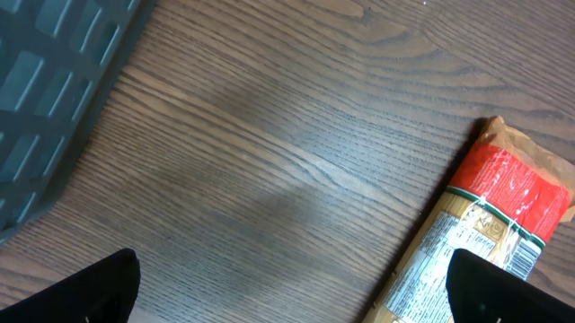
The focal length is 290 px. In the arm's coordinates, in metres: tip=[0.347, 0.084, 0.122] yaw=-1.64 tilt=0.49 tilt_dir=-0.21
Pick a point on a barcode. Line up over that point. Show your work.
Barcode: at (519, 266)
Where the gripper would land: (274, 210)
Offset right in the picture ~ 0.175 m
Offset up in the picture ~ -0.036 m
Picture right, in the arm's axes = (cos(yaw), sin(yaw)) = (cos(-1.64), sin(-1.64)) = (-0.069, -0.998)
Picture up, in the arm's axes = (-sin(yaw), cos(yaw)) = (0.998, -0.069)
Move = offset right * picture right + offset up * picture up = 0.175 * (-0.069, -0.998) + (-0.036) * (0.998, -0.069) = (-0.048, -0.172) m
Goal = tip + move = (0.347, 0.084) + (-0.048, -0.172) = (0.299, -0.088) m
Distance to move = sqrt((-0.048)**2 + (-0.172)**2) = 0.179 m
Lined up to begin with (within 0.02 m)? 0.179 >= 0.02, so no
